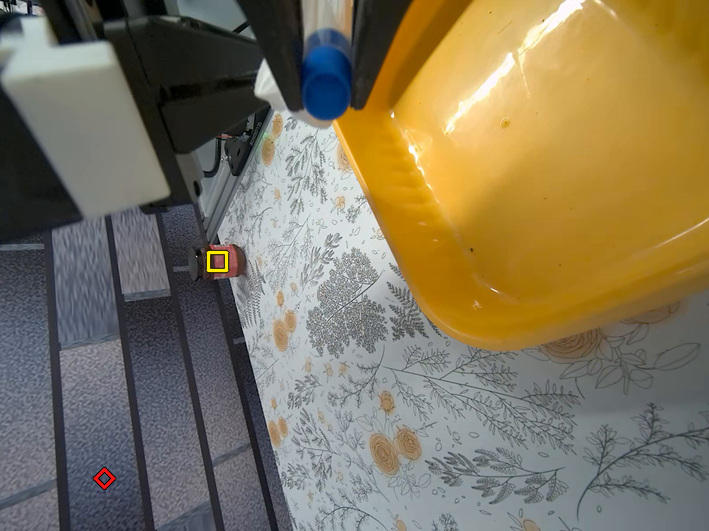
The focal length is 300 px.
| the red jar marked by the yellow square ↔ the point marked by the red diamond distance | 33cm. |
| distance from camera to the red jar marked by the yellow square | 48cm. |
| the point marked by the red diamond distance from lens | 40cm. |
